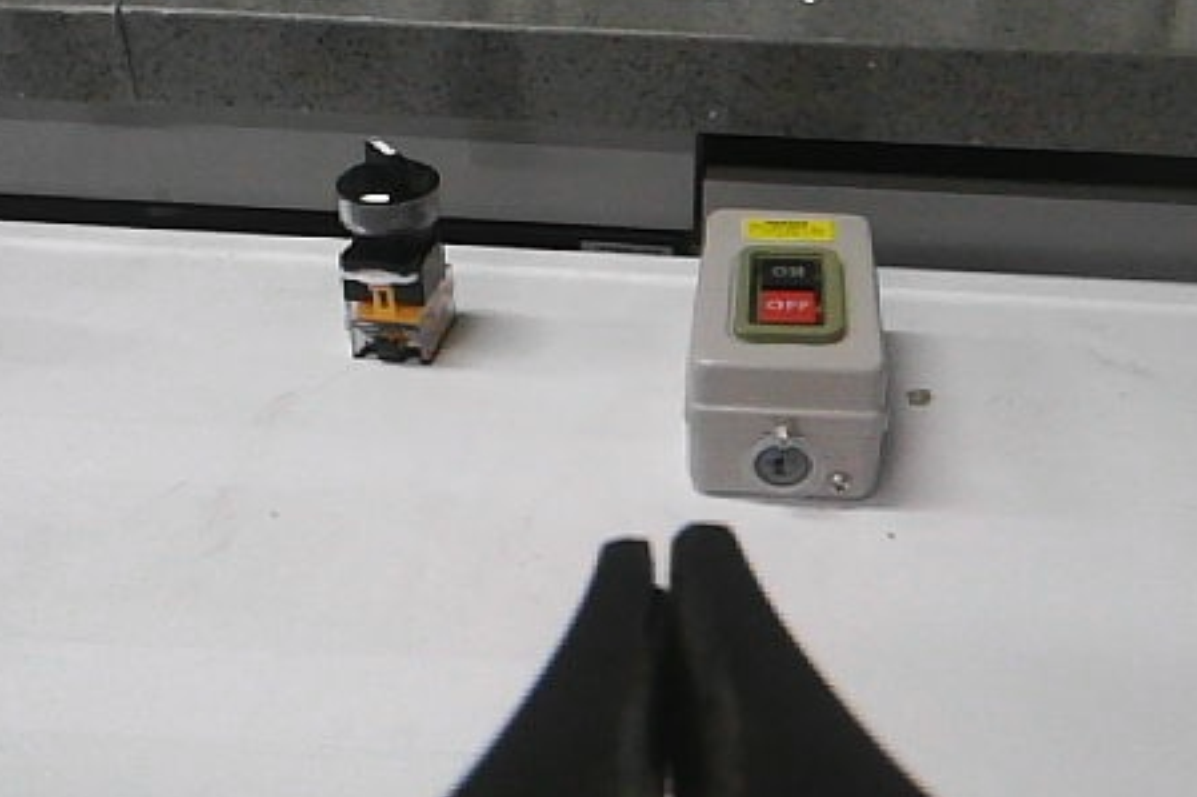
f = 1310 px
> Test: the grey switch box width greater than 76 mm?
no
